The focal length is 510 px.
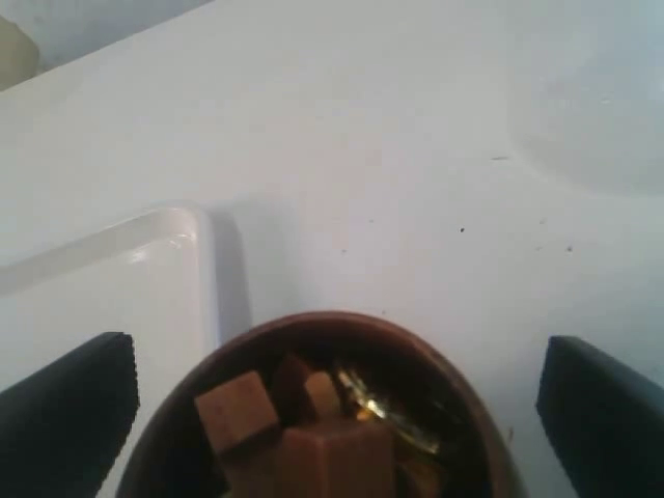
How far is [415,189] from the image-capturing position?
23.6cm

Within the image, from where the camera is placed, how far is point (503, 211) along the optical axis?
0.21 meters

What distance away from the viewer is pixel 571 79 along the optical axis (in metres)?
0.26

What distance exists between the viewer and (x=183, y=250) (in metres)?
0.24

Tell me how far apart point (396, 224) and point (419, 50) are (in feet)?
0.48

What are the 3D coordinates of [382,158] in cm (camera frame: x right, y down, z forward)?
(2.6, -3.4, 25.7)

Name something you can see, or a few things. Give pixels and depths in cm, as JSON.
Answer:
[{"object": "upright wooden cup", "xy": [332, 336], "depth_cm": 10.5}, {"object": "tray", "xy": [194, 223], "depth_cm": 24.6}]

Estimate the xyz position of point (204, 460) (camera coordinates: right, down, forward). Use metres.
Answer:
(-0.024, 0.045, 0.100)

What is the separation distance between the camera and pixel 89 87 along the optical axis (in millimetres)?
407

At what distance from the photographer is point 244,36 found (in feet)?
1.31

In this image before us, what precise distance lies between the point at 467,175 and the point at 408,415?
0.527ft

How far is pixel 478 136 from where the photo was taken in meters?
0.25

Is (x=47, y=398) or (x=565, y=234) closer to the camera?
(x=47, y=398)

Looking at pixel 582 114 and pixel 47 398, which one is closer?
pixel 47 398

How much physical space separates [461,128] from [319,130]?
3.09 inches

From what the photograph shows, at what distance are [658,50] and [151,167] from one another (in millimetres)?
280

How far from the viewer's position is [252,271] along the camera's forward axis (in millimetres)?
226

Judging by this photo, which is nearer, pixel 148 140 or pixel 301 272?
pixel 301 272
